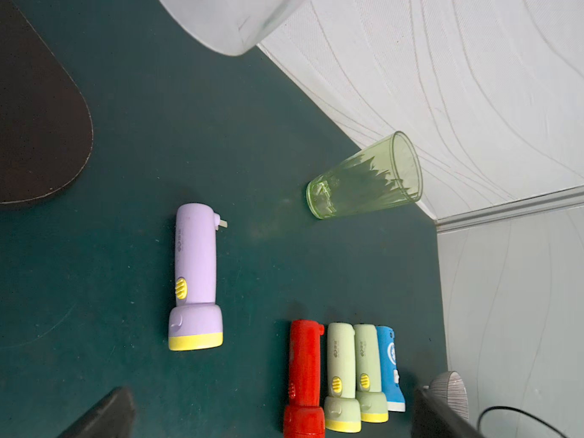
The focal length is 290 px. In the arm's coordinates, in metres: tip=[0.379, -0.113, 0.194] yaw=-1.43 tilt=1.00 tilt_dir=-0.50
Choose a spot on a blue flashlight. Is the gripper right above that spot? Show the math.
Blue flashlight: at (390, 369)
Going straight down, the gripper lands at: (115, 363)
Error right in the picture ≈ 0.379 m
Error up in the picture ≈ -0.033 m
Picture right, in the arm's axes = (cos(yaw), sin(yaw)) = (cos(-1.43), sin(-1.43)) = (0.140, -0.990)
Picture up, in the arm's axes = (-sin(yaw), cos(yaw)) = (0.990, 0.140)
Move = error right × picture right + error up × picture up = 0.379 × (0.140, -0.990) + (-0.033) × (0.990, 0.140) = (0.020, -0.380) m
New position = tip + move = (0.379, -0.113) + (0.020, -0.380) = (0.399, -0.493) m
Length of the move = √(0.020² + (-0.380)²) = 0.381 m
Lined up (within 0.02 m)? 0.381 ≥ 0.02, so no
